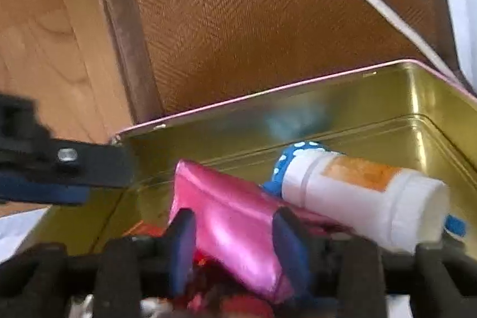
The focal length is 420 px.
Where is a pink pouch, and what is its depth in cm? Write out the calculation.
Position in the image: (233, 211)
Endpoints: (227, 269), (263, 191)
Size in the image = sqrt((263 - 227)^2 + (269 - 191)^2) = 86 px
Physical size: about 4.8 cm
Distance = focal length * physical size / size in the image = 420 * 4.8 / 86 = 23.4 cm
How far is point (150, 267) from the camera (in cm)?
9.2
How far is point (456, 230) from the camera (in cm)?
22.4
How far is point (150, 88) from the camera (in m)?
0.414
